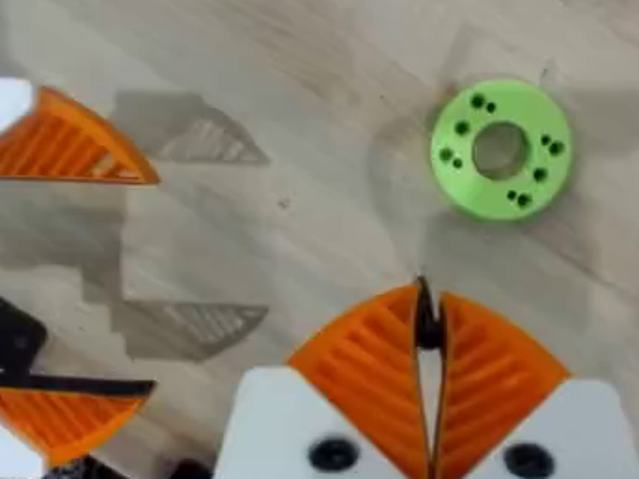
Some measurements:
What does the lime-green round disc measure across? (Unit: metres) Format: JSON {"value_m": 0.089}
